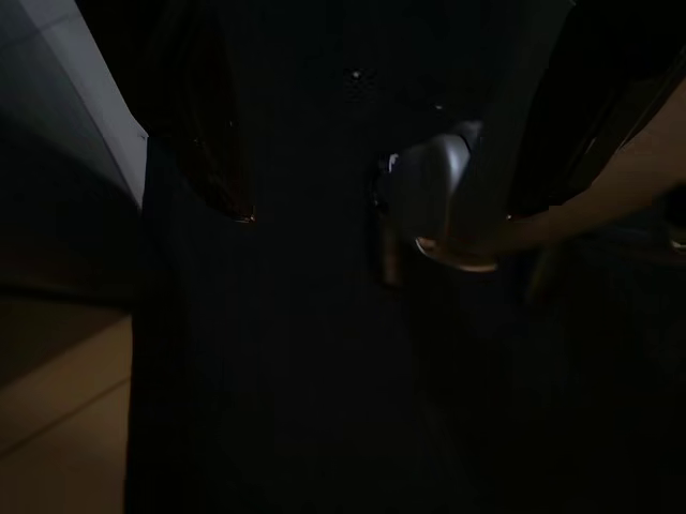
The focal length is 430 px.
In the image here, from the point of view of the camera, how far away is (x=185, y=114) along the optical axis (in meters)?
0.073

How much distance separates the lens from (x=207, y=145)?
0.263ft

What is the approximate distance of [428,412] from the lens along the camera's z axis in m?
0.631

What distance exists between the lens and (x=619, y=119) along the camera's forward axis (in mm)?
73
